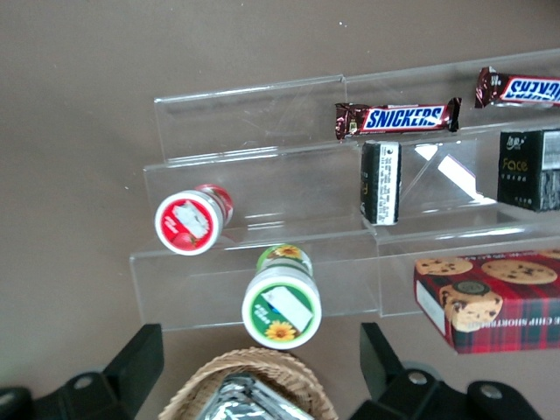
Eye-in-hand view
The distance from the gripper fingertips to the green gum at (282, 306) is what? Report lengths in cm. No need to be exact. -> 7 cm.
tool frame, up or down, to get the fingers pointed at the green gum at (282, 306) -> Down.
